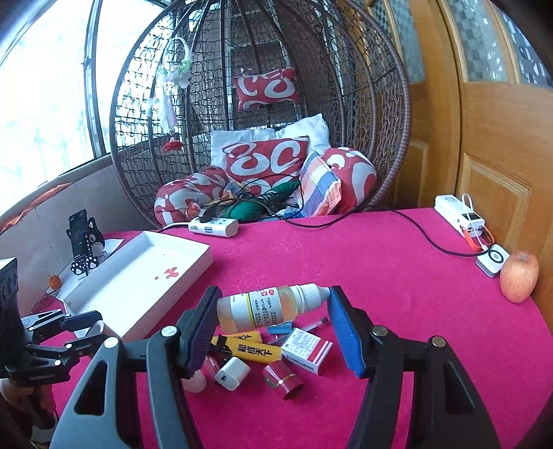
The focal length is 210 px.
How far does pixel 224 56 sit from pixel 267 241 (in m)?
0.95

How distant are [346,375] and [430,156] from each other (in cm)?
63.2

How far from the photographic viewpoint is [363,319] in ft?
0.27

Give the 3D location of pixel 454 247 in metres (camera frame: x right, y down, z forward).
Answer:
(0.372, 0.029, 0.322)

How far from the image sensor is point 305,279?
0.35 metres

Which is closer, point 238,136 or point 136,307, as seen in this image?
point 136,307

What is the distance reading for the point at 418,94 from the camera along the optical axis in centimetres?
44.7

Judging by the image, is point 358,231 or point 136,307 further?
point 358,231

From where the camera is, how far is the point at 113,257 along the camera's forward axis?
42.2 cm

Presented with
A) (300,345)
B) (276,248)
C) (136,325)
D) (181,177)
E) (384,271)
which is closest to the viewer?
(300,345)

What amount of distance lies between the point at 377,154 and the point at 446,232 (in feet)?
1.17

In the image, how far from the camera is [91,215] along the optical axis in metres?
0.59

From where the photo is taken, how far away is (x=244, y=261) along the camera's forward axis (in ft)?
1.36

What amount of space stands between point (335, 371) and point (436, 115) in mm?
659

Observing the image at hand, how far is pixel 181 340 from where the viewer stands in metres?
0.07

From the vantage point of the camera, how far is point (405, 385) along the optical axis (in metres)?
0.16

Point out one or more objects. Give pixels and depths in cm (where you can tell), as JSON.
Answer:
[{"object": "small dropper bottle", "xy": [256, 311], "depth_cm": 10.2}, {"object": "white adapter", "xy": [232, 373], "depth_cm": 19.1}, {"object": "apple", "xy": [518, 276]}, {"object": "yellow tube", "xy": [249, 347], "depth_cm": 22.6}, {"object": "red cylinder", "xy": [283, 378], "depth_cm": 18.4}, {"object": "white box", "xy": [305, 349], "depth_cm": 20.7}]

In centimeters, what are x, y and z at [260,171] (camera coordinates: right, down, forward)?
(-5.6, -26.4, 88.4)
